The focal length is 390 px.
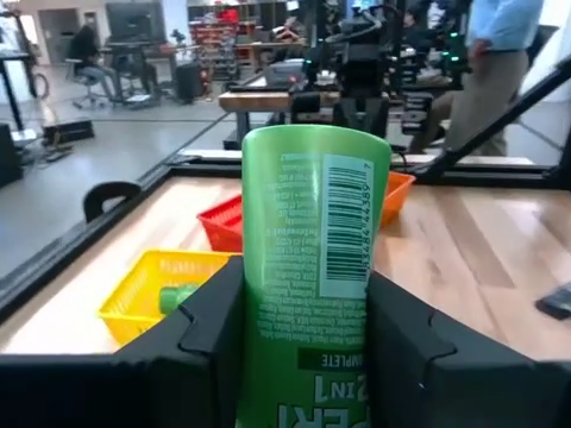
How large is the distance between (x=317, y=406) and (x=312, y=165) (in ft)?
0.166

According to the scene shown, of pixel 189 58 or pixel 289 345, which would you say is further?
pixel 189 58

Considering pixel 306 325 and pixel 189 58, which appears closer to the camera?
pixel 306 325

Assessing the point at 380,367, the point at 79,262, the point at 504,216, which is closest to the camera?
the point at 380,367

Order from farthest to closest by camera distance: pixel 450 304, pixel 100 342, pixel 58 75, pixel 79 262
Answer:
pixel 58 75 → pixel 79 262 → pixel 450 304 → pixel 100 342

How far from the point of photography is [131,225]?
0.643 m

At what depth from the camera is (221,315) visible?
0.071 meters

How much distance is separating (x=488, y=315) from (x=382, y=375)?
403mm

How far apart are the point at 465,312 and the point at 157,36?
5178 millimetres

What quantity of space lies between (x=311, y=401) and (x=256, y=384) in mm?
12

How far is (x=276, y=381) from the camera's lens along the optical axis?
0.080m

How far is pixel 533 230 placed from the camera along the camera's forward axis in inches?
23.44

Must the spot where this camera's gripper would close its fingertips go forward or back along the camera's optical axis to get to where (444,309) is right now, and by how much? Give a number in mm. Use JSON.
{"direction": "forward", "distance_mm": 320}

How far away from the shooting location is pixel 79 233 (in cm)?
57.5

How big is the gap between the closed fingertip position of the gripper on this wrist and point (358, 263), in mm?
30

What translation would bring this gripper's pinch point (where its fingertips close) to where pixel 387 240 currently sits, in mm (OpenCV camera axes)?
(145, 19, 463)

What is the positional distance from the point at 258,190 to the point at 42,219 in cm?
314.3

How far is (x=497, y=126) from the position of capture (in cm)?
71.0

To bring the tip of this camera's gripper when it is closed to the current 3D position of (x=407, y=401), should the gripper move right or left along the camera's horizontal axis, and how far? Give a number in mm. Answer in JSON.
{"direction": "right", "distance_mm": 19}

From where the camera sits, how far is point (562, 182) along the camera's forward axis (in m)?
0.742

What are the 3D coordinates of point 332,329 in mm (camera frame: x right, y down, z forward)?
(10, 24, 81)

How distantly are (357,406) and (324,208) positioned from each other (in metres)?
0.042

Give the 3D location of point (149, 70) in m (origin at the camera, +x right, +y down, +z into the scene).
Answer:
(-1.766, -1.855, 4.874)

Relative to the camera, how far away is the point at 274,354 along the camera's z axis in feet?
0.266

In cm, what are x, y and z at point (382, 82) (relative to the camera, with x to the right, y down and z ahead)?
(13.2, -18.0, 54.0)

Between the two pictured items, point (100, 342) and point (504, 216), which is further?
point (504, 216)

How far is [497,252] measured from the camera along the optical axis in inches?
21.21
